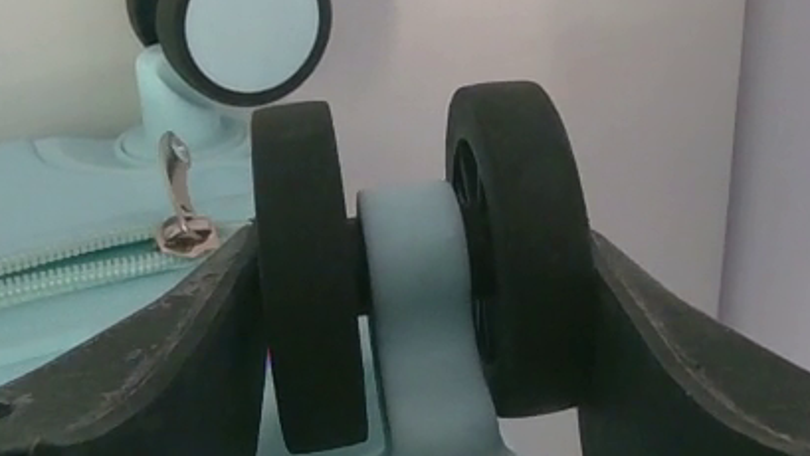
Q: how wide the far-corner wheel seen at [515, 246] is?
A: About 1.9 centimeters across.
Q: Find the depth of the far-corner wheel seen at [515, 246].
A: Somewhere near 12.8 centimeters.
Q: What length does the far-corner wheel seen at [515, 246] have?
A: It's about 5.4 centimeters long.
